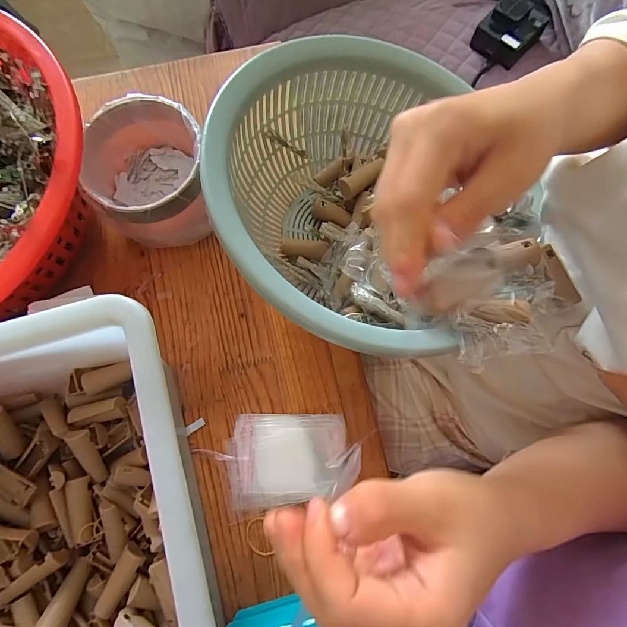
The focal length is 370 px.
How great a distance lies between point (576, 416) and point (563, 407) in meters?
0.014

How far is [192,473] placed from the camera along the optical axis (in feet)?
1.118

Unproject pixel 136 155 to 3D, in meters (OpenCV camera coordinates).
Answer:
(-0.186, -0.167, 0.385)

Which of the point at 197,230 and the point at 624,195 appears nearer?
the point at 624,195

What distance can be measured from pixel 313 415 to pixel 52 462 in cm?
23.0

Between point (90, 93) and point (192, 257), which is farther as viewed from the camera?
point (90, 93)

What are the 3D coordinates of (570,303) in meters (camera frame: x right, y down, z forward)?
(0.191, -0.007, 0.281)

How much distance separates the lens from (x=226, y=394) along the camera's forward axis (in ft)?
1.188

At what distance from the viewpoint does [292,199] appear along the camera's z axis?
39.5 centimetres

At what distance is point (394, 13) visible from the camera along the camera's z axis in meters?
0.568

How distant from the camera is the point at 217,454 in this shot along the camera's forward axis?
34.6cm

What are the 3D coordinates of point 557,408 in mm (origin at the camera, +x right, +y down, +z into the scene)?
(215, 84, 333)

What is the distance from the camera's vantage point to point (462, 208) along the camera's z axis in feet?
0.510

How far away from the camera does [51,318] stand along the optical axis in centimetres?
24.5

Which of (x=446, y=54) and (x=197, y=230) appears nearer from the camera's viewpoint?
(x=197, y=230)

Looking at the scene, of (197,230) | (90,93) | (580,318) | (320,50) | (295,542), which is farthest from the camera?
(90,93)

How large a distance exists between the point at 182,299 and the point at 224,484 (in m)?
0.184

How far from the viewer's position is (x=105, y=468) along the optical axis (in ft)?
1.034

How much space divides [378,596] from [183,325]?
0.300 meters

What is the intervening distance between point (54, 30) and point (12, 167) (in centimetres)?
119.4

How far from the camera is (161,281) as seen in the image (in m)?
0.384

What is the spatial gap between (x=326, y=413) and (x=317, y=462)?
45 mm

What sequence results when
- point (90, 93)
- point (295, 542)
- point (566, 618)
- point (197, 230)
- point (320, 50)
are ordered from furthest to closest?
point (90, 93) → point (197, 230) → point (320, 50) → point (566, 618) → point (295, 542)
